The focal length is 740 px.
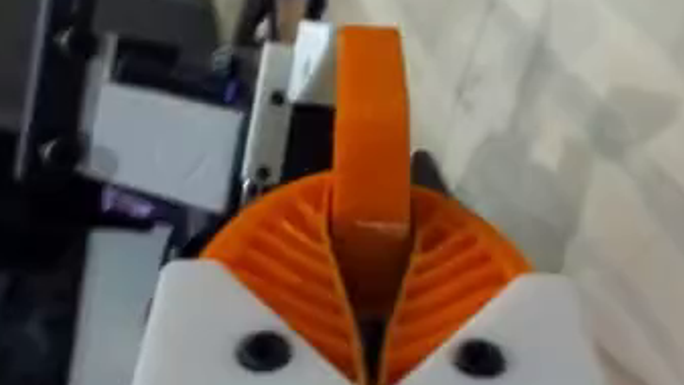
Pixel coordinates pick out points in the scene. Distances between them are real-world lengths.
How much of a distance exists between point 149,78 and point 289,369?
1.126ft

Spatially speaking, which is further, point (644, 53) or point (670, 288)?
point (644, 53)

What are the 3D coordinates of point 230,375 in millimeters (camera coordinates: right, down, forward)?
(-18, 30, 122)

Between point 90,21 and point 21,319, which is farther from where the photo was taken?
point 21,319

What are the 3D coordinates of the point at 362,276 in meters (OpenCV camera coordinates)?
(0.005, 0.018, 0.165)

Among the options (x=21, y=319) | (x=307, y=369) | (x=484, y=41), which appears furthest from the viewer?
(x=21, y=319)

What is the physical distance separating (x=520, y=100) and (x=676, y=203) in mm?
168

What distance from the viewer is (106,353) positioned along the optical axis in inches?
87.74

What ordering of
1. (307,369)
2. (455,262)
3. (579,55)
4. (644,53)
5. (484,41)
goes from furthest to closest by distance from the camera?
1. (484,41)
2. (579,55)
3. (644,53)
4. (455,262)
5. (307,369)

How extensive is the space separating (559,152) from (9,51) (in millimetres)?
3284

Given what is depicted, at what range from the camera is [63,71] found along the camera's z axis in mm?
406

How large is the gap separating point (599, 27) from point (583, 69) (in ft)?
0.088

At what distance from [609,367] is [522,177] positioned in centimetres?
14.5

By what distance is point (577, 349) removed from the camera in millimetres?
126

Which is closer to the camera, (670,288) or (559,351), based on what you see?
(559,351)

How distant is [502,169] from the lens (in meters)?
0.518

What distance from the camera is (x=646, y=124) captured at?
0.384 metres

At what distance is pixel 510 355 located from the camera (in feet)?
0.408

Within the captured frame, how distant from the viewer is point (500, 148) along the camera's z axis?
1.710 ft

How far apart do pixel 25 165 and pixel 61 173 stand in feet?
0.063

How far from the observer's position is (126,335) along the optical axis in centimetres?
228.6

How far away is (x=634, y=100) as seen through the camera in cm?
39.5

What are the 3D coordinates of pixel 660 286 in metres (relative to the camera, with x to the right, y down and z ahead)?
(0.155, 0.046, 0.362)
